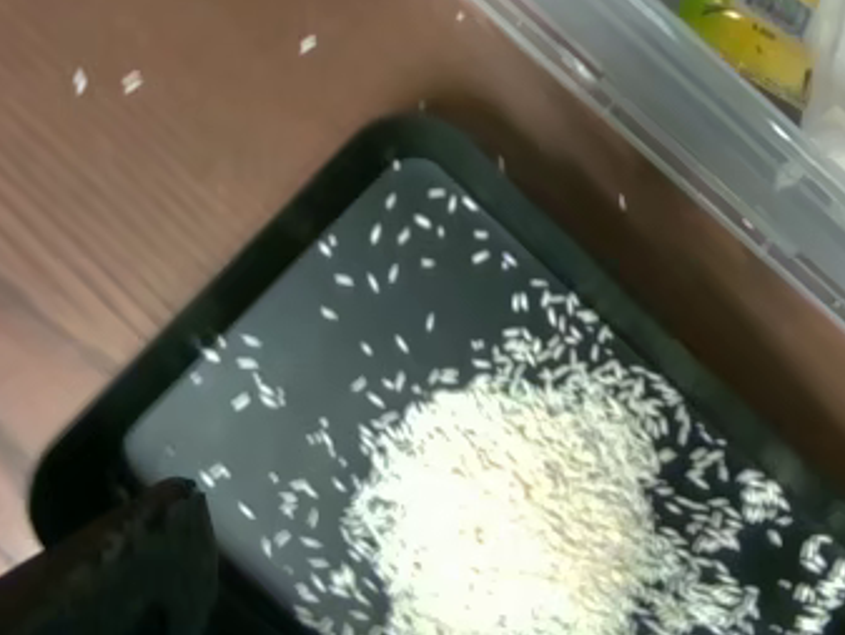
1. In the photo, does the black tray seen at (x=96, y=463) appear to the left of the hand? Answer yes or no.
Yes
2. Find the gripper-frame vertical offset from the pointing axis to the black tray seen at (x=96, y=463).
Down 12.6 centimeters
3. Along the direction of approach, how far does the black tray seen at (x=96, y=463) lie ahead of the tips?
14.8 centimeters
